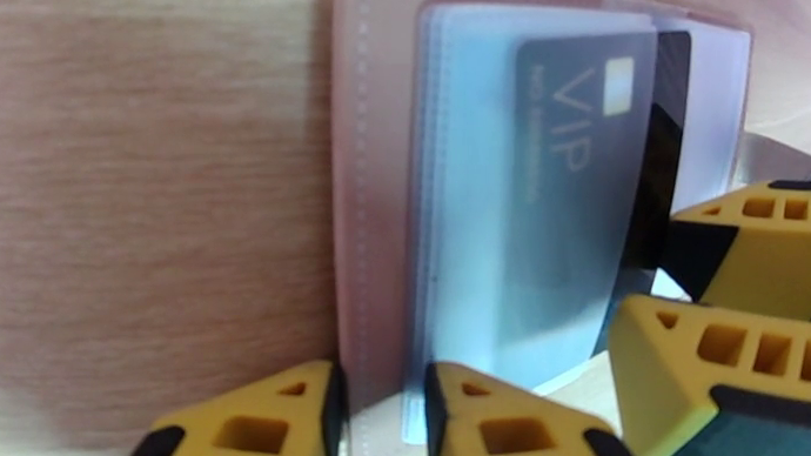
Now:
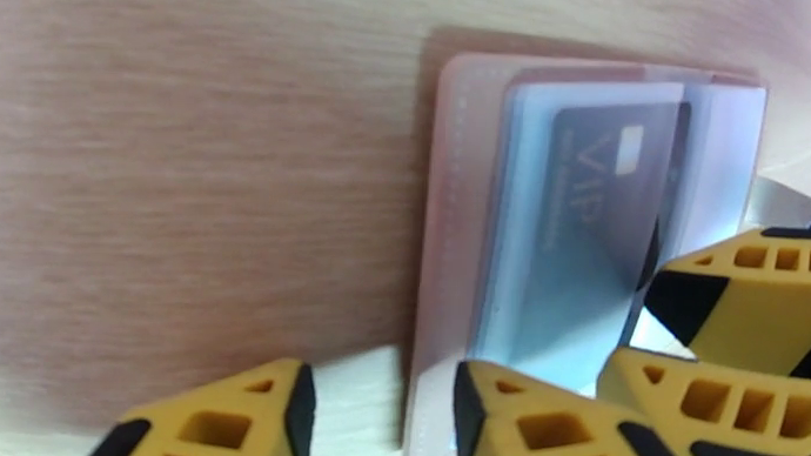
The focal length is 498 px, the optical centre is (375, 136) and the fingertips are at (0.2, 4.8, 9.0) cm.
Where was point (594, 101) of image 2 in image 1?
[560, 31]
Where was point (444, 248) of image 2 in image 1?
[361, 205]
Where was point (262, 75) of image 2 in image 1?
out of view
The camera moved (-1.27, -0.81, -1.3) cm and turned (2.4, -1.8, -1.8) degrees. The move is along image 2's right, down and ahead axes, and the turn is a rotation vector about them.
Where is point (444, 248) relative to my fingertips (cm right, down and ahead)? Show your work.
Match in image 1: (361, 205)
Lens distortion: small
With the camera's turn undone = (361, 205) rotated by (-2.4, 1.8, 1.8) degrees = (374, 226)
Disparity in x = 374 − 444 = -70 px
Pixels from centre = 374 − 375 = -1 px
Depth = (focal length × move right − pixels from centre × move ahead) ÷ disparity = (498 × (-1.27) − (-1) × (-1.3)) ÷ (-70) = (-632.46 − 1.3) ÷ (-70) = -633.76 ÷ (-70) = 9.1 cm
Right of the camera = (x − centre x) × depth ÷ focal length = (444 − 375) × 9.1 ÷ 498 = 1.3 cm
Down from the camera = (y − centre y) × depth ÷ focal length = (248 − 136) × 9.1 ÷ 498 = 2.0 cm
From the fingertips = (right, down, depth) − fingertips = (1.3, 2.0, 9.1) − (0.2, 4.8, 9.0) = (1.1, -2.8, 0.1) cm
Between the fingers? no
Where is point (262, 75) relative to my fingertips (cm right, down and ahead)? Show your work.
Match in image 1: out of view, so can't triangulate
Depth ≈ 7.5 cm
Right of the camera = (x − centre x) × depth ÷ focal length = (262 − 375) × 7.5 ÷ 498 = -1.7 cm
Down from the camera = (y − centre y) × depth ÷ focal length = (75 − 136) × 7.5 ÷ 498 = -0.9 cm
From the fingertips = (right, down, depth) − fingertips = (-1.7, -0.9, 7.5) − (0.2, 4.8, 9.0) = (-1.9, -5.7, -1.5) cm
Between the fingers? no
